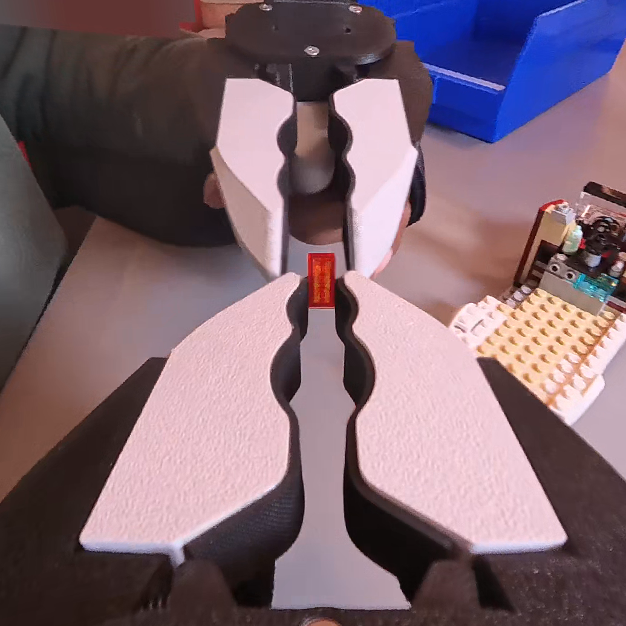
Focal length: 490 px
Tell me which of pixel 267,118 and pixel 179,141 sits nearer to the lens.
pixel 267,118
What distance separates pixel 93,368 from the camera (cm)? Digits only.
24.9
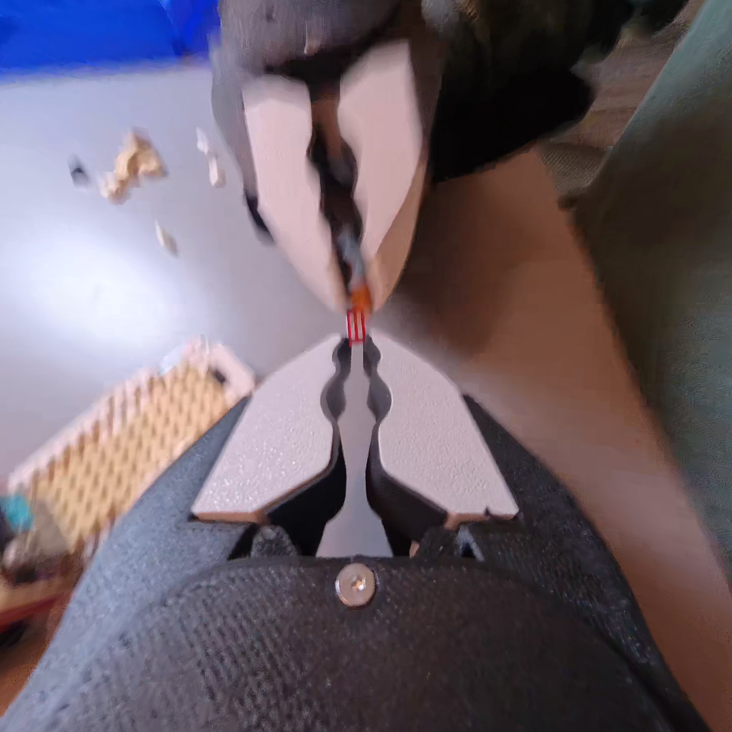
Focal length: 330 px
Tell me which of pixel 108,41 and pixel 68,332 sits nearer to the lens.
pixel 68,332
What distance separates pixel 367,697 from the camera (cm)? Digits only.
4.0
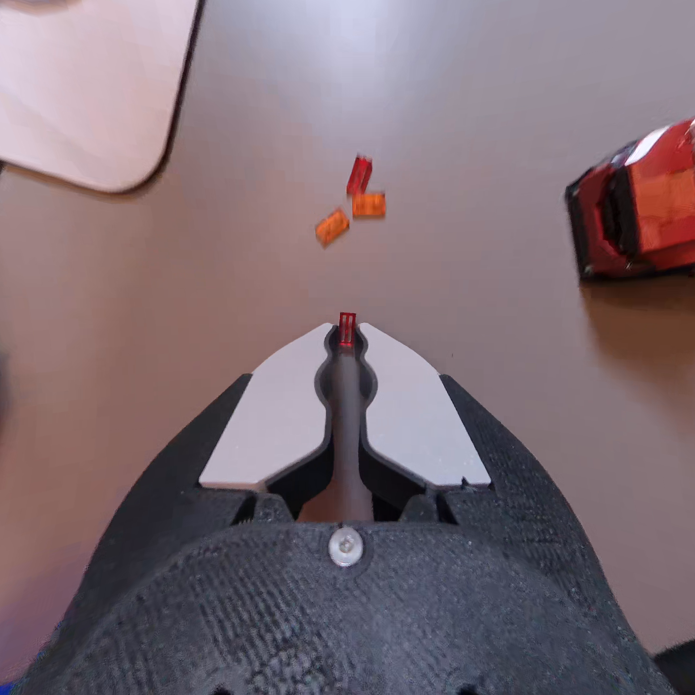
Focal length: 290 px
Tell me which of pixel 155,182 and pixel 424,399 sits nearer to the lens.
pixel 424,399
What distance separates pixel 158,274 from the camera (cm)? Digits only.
15.3
